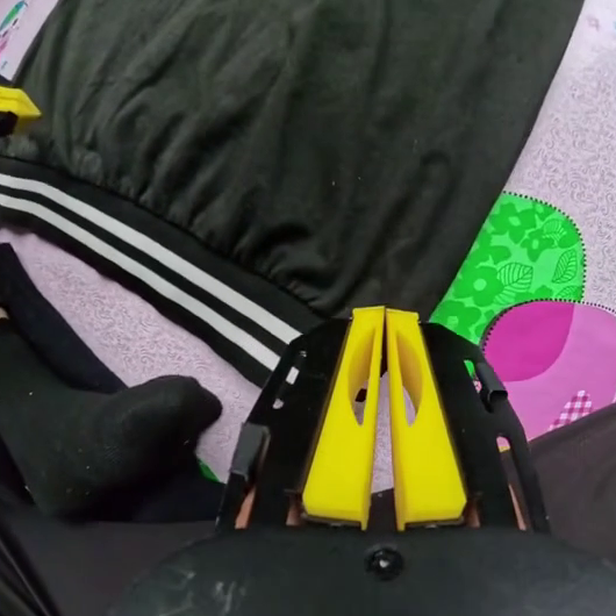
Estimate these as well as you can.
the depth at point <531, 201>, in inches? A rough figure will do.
8 in.
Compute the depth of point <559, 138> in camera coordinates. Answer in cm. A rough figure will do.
18 cm.
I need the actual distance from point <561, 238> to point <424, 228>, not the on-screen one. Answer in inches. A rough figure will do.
4 in.
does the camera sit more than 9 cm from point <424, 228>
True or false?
True.
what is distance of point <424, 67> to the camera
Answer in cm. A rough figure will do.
19 cm.
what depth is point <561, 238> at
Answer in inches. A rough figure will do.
8 in.
